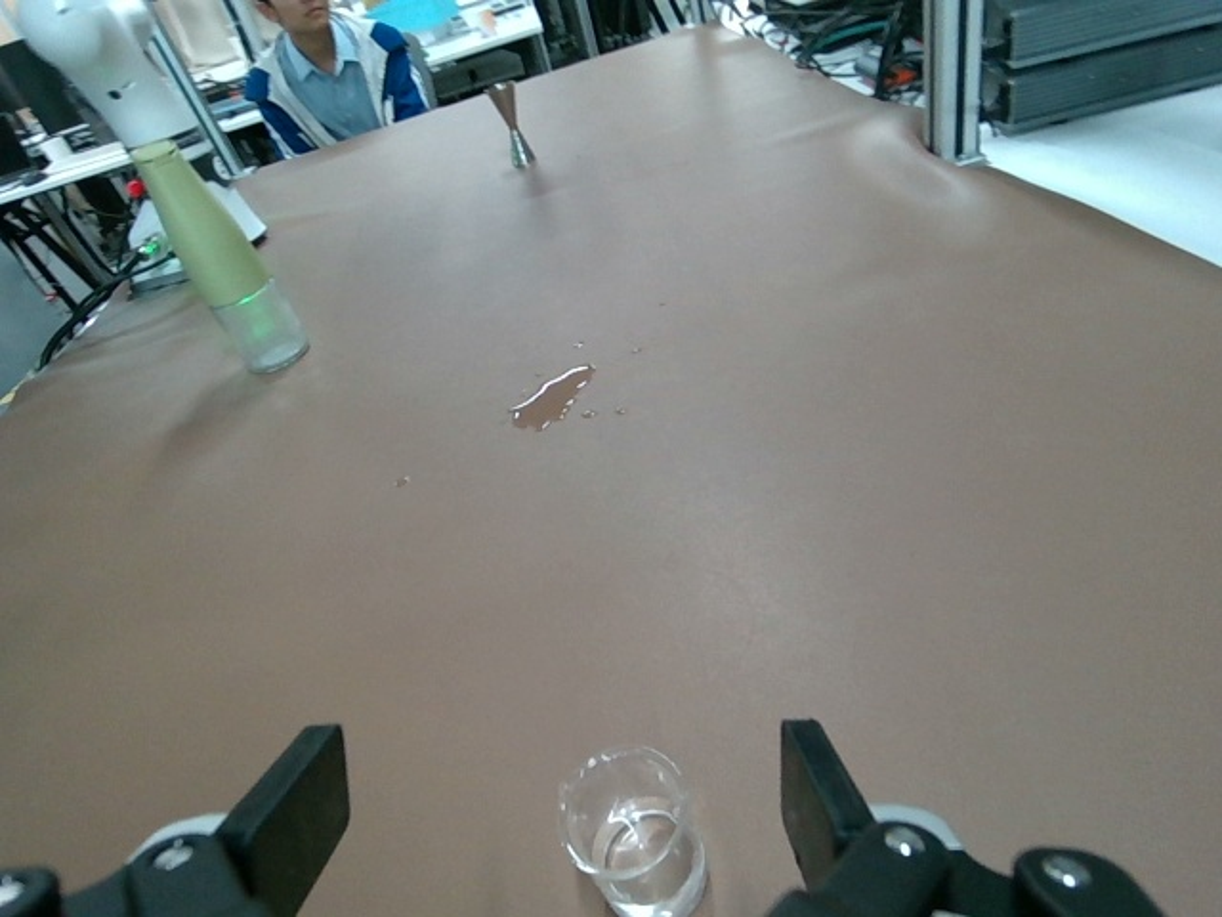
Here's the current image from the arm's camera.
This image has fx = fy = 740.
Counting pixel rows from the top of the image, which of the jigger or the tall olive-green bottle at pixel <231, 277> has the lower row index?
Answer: the jigger
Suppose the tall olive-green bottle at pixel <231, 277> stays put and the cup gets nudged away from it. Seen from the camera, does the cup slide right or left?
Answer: right
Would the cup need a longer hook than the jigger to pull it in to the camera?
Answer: no
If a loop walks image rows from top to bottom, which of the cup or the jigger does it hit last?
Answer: the cup
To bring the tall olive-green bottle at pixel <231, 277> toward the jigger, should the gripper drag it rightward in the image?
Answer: yes
